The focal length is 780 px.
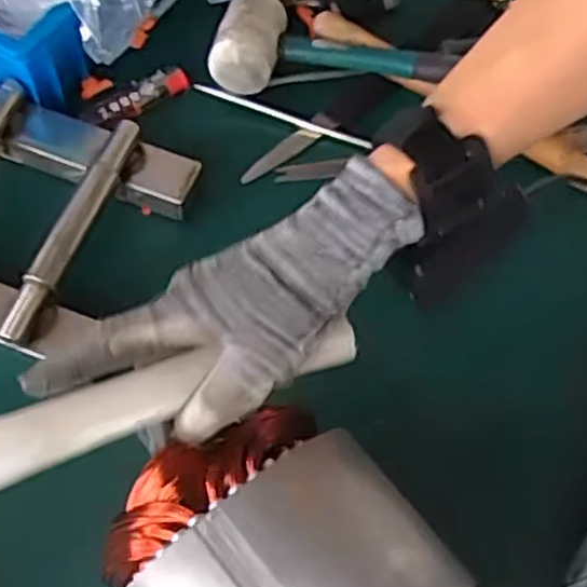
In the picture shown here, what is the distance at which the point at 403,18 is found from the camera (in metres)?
0.658

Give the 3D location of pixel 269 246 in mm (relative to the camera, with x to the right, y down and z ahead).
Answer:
(-11, -20, 351)

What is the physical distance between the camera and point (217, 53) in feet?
1.903

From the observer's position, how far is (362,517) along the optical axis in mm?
354

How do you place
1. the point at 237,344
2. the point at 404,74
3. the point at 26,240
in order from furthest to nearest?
1. the point at 404,74
2. the point at 26,240
3. the point at 237,344

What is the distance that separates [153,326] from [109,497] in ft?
0.583

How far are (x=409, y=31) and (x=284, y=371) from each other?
407mm

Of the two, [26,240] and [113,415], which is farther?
[26,240]

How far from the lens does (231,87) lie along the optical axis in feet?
1.979

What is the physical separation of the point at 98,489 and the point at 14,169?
0.809 feet

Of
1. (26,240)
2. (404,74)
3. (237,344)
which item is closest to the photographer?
(237,344)

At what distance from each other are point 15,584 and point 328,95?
41.7cm

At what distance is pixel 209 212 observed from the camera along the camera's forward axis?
1.905 feet

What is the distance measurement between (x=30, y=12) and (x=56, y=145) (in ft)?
0.298

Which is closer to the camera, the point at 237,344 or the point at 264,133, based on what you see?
the point at 237,344

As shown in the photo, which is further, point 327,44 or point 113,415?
point 327,44

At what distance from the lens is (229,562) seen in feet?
1.075

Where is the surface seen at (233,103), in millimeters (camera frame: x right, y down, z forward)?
(-46, -142, 607)

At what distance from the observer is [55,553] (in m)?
0.461

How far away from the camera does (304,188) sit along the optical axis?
0.594m

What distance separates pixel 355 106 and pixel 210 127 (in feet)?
0.370

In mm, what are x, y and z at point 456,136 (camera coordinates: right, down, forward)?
(69, -66, 344)

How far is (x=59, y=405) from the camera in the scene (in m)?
0.352
